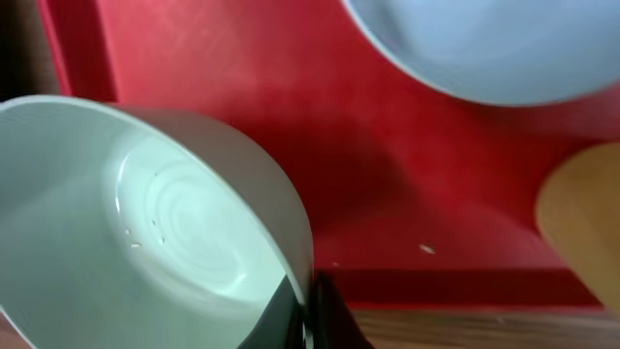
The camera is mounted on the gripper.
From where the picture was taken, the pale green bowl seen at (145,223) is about 13.6 centimetres away.
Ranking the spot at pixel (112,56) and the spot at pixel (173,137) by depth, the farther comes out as the spot at pixel (112,56).
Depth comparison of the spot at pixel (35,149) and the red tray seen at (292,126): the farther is the red tray seen at (292,126).
